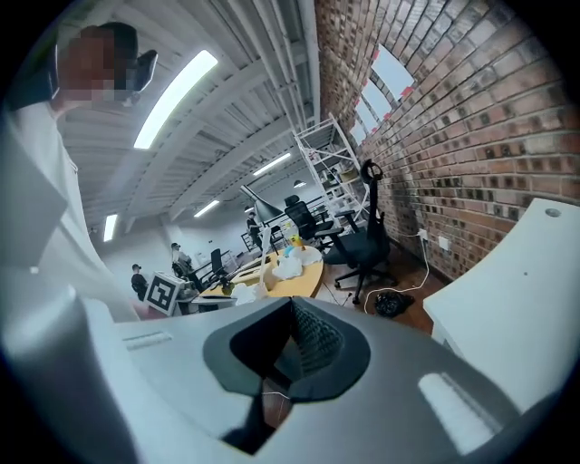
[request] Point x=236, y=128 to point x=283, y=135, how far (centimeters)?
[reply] About 108.3 centimetres
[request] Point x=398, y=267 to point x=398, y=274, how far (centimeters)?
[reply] About 10.7 centimetres
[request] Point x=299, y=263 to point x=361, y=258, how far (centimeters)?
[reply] About 69.7 centimetres
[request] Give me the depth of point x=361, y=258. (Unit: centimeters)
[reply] About 103.9 centimetres
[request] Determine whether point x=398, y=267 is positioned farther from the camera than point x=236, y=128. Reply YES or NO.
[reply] NO
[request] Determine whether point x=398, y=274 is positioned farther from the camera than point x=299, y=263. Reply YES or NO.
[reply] YES
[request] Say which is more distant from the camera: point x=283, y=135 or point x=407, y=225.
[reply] Point x=283, y=135
